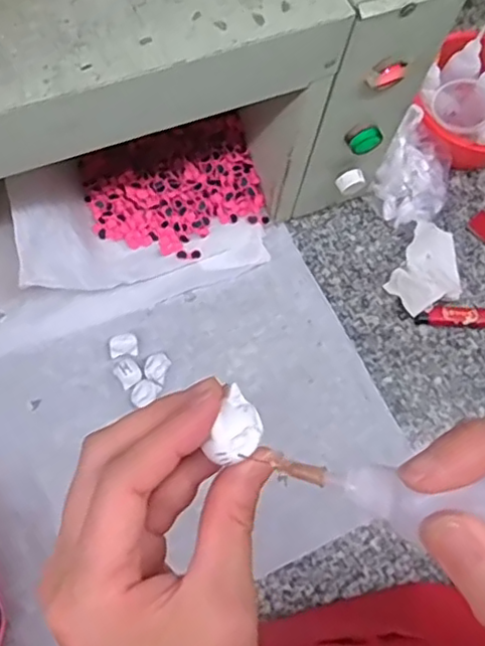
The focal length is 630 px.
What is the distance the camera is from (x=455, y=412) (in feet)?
1.97

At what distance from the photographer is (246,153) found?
62.2cm

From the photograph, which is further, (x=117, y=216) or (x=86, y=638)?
(x=117, y=216)

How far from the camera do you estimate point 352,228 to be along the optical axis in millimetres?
653

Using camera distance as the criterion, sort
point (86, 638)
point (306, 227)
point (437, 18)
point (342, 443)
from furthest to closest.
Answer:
point (306, 227) → point (342, 443) → point (437, 18) → point (86, 638)

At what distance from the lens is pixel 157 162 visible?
0.63 metres

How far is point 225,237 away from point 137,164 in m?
0.12

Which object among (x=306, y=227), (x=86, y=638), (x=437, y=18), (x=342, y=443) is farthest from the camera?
(x=306, y=227)

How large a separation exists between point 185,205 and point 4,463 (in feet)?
0.94

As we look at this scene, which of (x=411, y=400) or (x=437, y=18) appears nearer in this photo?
(x=437, y=18)

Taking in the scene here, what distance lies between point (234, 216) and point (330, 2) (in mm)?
268

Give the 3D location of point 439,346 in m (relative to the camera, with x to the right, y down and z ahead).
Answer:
(0.188, 0.021, 0.620)

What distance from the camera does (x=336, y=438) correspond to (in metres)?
0.59

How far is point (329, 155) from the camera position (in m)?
0.57

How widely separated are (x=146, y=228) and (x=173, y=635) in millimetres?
452

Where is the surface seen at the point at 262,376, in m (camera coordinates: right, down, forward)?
(0.018, 0.049, 0.599)

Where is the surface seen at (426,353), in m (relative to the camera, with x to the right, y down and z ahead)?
(0.175, 0.028, 0.618)

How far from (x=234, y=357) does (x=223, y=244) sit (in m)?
0.11

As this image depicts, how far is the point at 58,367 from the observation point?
1.906 ft

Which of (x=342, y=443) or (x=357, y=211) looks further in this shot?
(x=357, y=211)

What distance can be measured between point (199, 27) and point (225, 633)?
1.036ft

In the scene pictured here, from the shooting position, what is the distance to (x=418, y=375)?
61.2cm

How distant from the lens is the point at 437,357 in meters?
0.62
